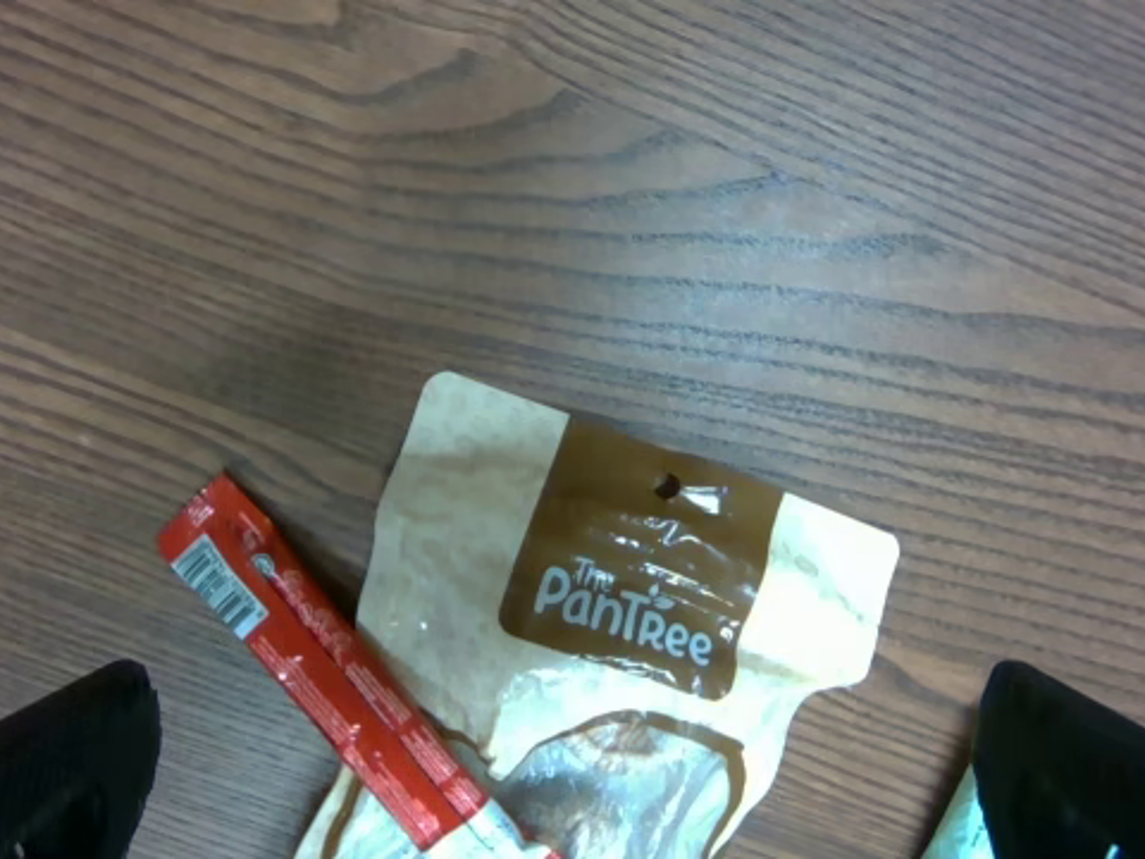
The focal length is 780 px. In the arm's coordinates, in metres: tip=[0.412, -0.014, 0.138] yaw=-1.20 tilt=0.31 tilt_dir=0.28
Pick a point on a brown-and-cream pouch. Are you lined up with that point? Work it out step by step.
Brown-and-cream pouch: at (616, 600)
Where the gripper would land: (537, 484)
Gap right in the picture ≈ 0.023 m
Gap up in the picture ≈ -0.030 m
Picture right, in the arm's axes = (cos(yaw), sin(yaw)) = (cos(-1.20), sin(-1.20)) = (0.362, -0.932)
Picture up, in the arm's axes = (-sin(yaw), cos(yaw)) = (0.932, 0.362)
Move = gap right × picture right + gap up × picture up = 0.023 × (0.362, -0.932) + (-0.030) × (0.932, 0.362) = (-0.020, -0.032) m
Target = tip + move = (0.412, -0.014) + (-0.020, -0.032) = (0.392, -0.046) m
Distance to move = √((-0.020)² + (-0.032)²) = 0.038 m
Lined up (within 0.02 m)? 0.038 ≥ 0.02, so no
